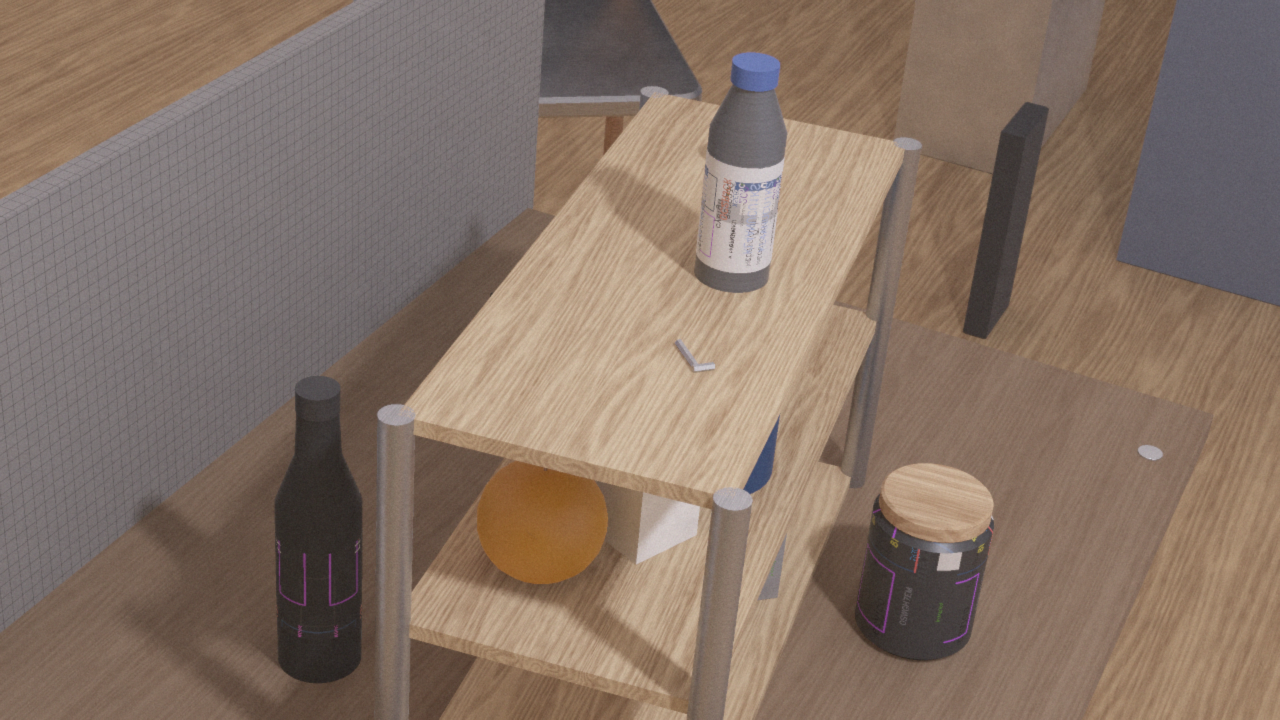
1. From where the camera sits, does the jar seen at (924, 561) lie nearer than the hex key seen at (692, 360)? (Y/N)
N
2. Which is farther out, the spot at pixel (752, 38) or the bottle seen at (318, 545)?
The spot at pixel (752, 38) is further away.
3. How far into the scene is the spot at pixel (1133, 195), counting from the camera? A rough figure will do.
Around 11 feet.
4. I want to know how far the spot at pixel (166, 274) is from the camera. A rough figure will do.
Approximately 5 feet.
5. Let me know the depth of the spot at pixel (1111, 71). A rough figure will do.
The camera is 13 feet from the spot at pixel (1111, 71).
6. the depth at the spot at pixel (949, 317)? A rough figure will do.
It's roughly 10 feet from the lens.
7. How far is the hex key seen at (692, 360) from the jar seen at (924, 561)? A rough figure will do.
roughly 1 foot
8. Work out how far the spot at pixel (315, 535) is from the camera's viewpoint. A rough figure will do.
4 feet, roughly.
